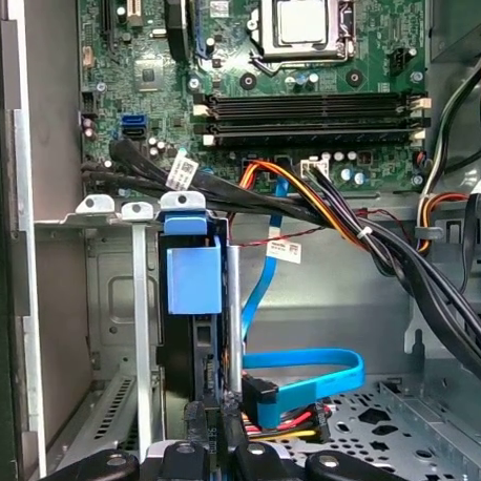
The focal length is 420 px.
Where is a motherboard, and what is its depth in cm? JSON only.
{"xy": [228, 83], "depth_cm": 29.3}
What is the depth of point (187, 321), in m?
0.168
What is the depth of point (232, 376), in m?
0.175
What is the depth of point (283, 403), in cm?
16.7
